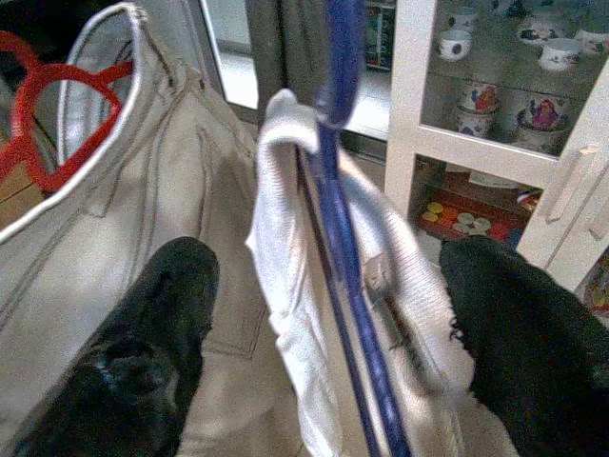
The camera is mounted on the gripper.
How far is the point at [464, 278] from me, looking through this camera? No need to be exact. I'd estimate 9 cm.
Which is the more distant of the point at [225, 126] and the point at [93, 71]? The point at [225, 126], by depth.
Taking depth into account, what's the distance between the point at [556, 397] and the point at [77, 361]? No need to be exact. Best guess: 8 cm.
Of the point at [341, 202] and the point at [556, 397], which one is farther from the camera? The point at [341, 202], I'd say.
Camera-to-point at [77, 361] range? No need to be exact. 6 cm.
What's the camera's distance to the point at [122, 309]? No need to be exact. Maybe 7 cm.
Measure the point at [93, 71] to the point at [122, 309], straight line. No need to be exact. ~19 cm
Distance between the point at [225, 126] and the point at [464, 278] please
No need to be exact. It comes to 19 cm.
